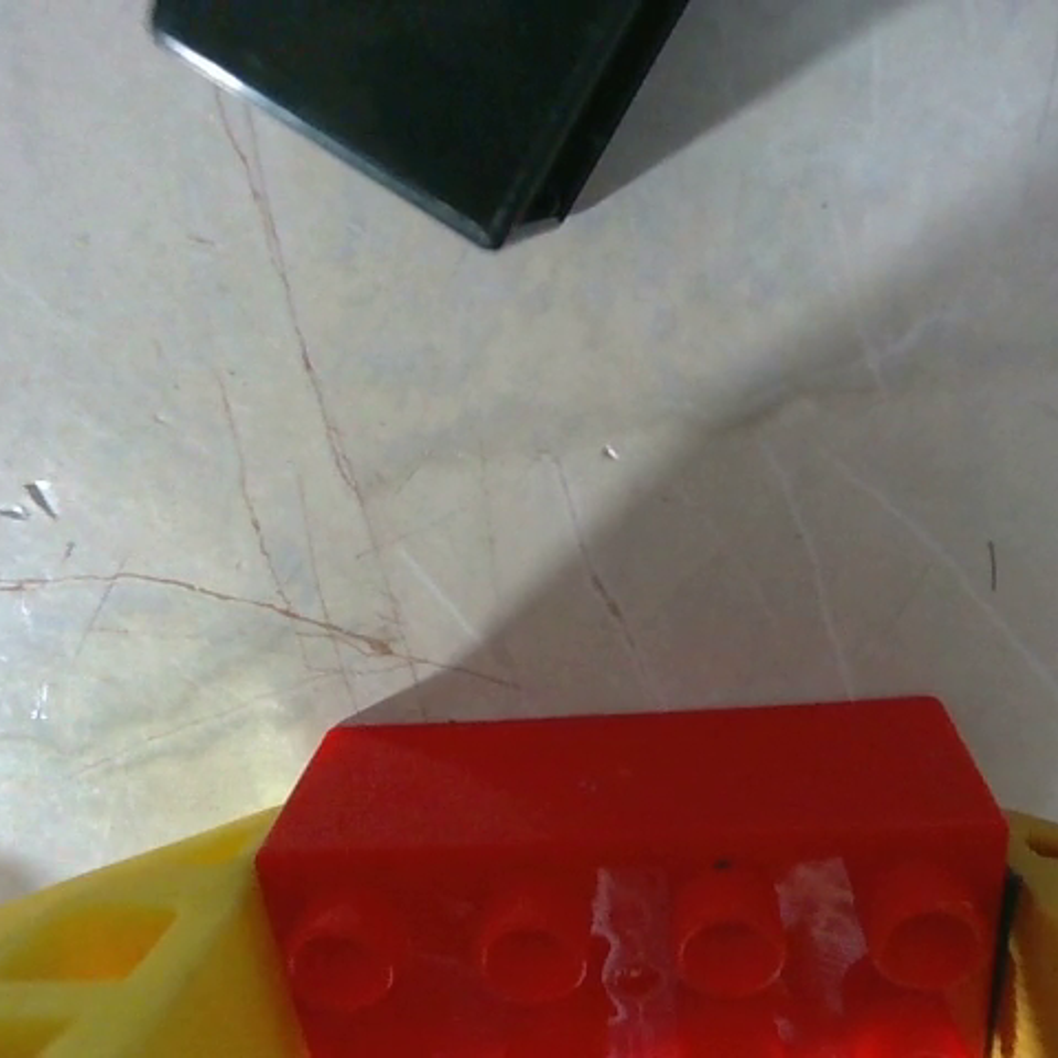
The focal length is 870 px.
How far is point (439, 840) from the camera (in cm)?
7.3
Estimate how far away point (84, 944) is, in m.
0.07
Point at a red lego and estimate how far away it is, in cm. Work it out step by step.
Pixel: (735, 882)
Edges: (261, 878), (1003, 878)
Span in the image = 1003 - 261 = 742 px
Actual span ~ 6.3 cm
Distance = focal length * actual span / span in the image = 870 * 6.3 / 742 = 7.4 cm
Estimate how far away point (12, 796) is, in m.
0.10
